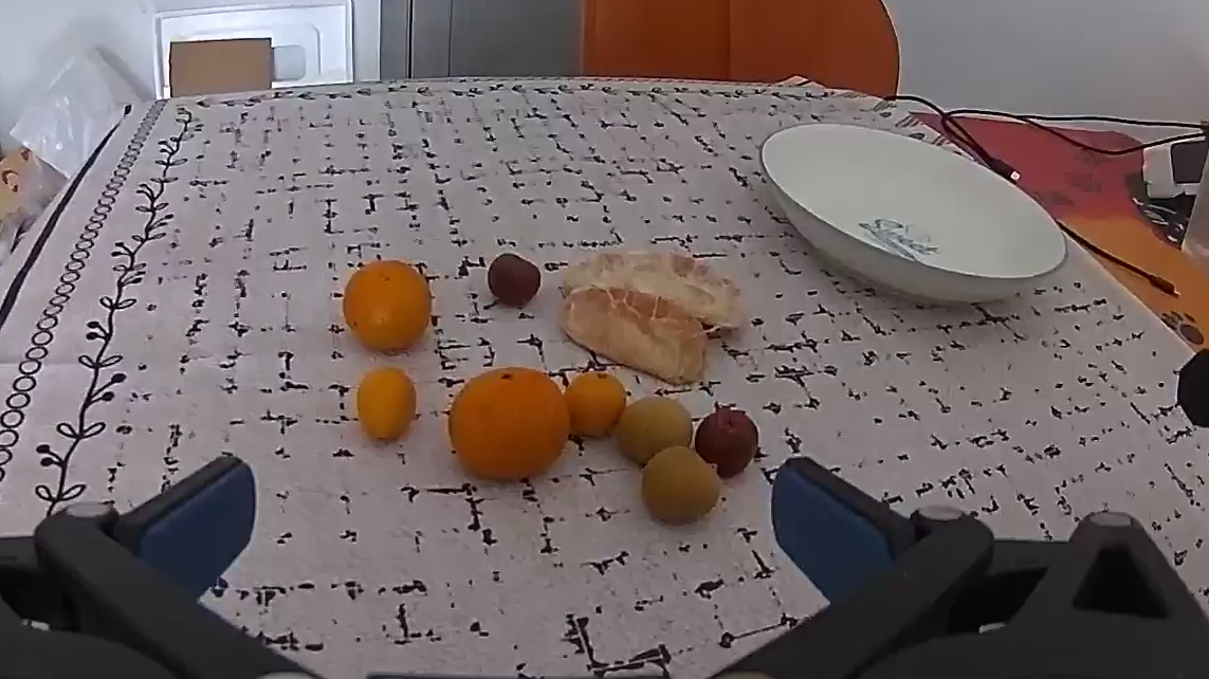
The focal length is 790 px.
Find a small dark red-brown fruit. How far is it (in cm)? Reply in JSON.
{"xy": [728, 438], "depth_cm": 27.9}
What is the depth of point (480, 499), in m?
0.27
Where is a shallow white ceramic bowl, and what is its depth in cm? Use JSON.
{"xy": [916, 218], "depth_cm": 47.6}
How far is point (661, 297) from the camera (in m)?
0.36
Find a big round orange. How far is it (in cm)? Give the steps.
Position in the image: (511, 423)
Edges: (449, 427), (568, 419)
Span in the image = √((568 − 449)² + (427 − 419)²) = 119 px
Real span ≈ 4.2 cm
Distance = focal length × real span ÷ span in the image = 790 × 4.2 ÷ 119 = 27.9 cm
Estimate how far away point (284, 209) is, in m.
0.43
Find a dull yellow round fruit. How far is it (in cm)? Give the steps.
Position in the image: (681, 485)
Edges: (651, 515), (705, 461)
Span in the image = √((705 − 651)² + (515 − 461)²) = 76 px
Real span ≈ 2.6 cm
Distance = focal length × real span ÷ span in the image = 790 × 2.6 ÷ 76 = 27.0 cm
